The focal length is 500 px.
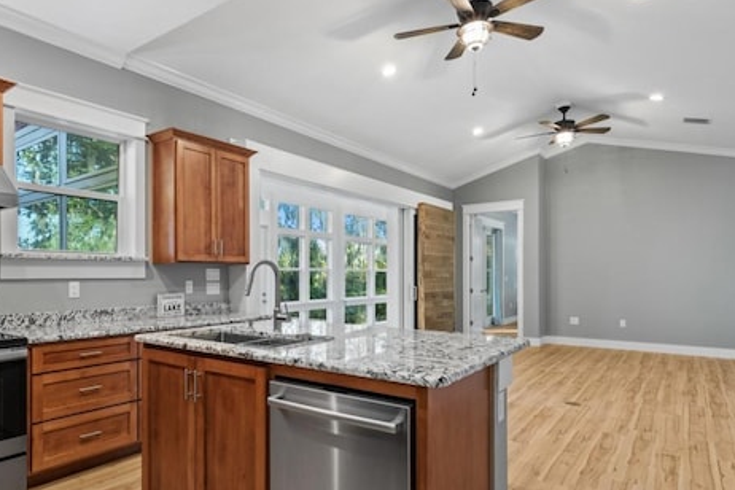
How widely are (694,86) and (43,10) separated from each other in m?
5.68

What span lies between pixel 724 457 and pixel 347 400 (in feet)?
10.2

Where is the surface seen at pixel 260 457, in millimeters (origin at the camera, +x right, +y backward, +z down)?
(-405, -1786, 796)

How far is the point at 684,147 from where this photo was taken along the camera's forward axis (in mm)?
7576

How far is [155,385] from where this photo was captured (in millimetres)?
2187

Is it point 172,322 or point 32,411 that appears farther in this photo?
point 172,322

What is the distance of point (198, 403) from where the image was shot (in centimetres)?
199

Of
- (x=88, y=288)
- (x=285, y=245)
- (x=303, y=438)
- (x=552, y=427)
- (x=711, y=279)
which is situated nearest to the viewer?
(x=303, y=438)

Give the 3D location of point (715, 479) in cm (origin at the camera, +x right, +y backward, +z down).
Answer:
(200, -301, 137)

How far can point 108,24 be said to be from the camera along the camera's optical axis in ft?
10.2

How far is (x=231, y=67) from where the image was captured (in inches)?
157

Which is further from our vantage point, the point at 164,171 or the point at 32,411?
the point at 164,171

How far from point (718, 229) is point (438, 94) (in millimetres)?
4740

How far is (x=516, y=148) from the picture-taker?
26.3 feet

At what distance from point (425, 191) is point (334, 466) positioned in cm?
667

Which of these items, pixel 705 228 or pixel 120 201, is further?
pixel 705 228

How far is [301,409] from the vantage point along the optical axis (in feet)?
5.37

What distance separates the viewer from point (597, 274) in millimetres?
8082

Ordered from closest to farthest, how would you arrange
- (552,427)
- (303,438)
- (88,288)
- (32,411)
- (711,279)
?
(303,438) → (32,411) → (88,288) → (552,427) → (711,279)

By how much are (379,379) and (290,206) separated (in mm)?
4015

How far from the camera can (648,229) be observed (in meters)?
7.81

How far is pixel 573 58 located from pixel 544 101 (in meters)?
1.25

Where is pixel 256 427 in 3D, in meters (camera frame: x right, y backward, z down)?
(-0.42, -1.80, 0.69)
